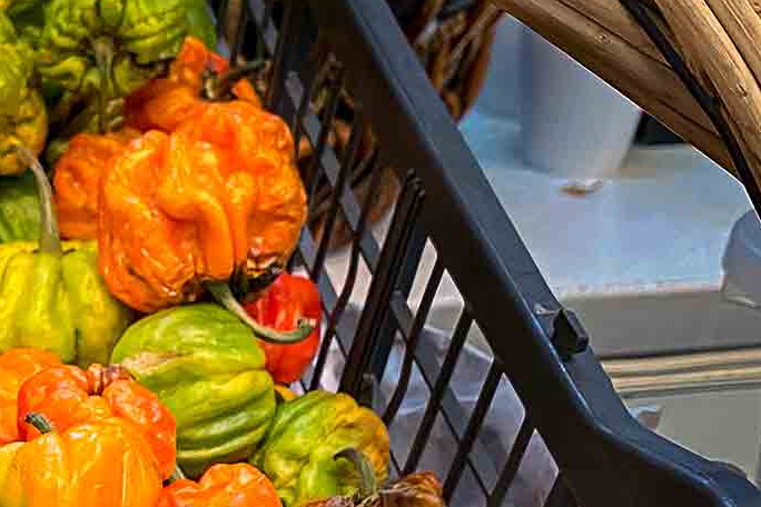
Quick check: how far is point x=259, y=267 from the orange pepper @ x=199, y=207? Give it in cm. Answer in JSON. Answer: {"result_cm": 3.1}
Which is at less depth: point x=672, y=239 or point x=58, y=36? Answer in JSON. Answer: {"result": "point x=58, y=36"}
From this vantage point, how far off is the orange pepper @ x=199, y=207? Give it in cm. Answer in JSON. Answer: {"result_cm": 64.8}
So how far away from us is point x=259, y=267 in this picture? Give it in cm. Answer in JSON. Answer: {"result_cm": 67.2}
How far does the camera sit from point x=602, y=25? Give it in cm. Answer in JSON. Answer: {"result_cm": 50.3}
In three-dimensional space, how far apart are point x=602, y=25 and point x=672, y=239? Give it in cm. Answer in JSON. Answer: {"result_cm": 48.1}
